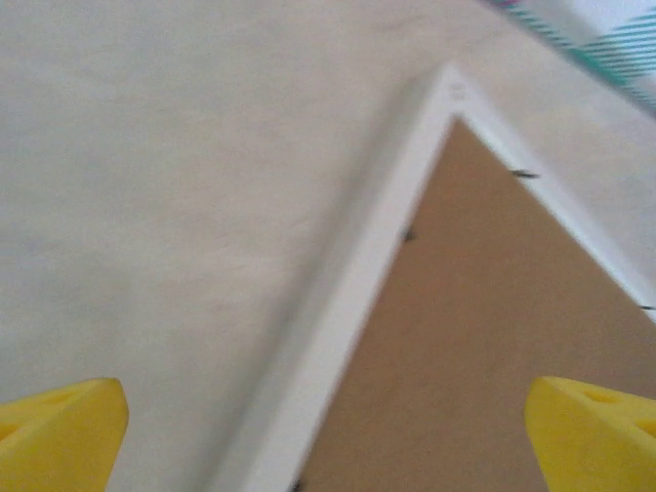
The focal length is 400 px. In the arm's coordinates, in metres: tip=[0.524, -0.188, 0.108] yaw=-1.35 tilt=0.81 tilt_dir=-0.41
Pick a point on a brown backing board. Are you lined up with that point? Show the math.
Brown backing board: at (493, 302)
Spot straight below the gripper: (217, 365)
Offset right in the picture ≈ 0.156 m
Offset up in the picture ≈ 0.027 m
Picture right, in the arm's axes = (cos(yaw), sin(yaw)) = (cos(-1.35), sin(-1.35)) = (0.219, -0.976)
Picture up, in the arm's axes = (-sin(yaw), cos(yaw)) = (0.976, 0.219)
Move = offset right × picture right + offset up × picture up = 0.156 × (0.219, -0.976) + 0.027 × (0.976, 0.219) = (0.061, -0.146) m
Target = tip + move = (0.524, -0.188) + (0.061, -0.146) = (0.585, -0.334) m
Distance to move = √(0.061² + (-0.146)²) = 0.158 m
Lined up (within 0.02 m)? 0.158 ≥ 0.02, so no
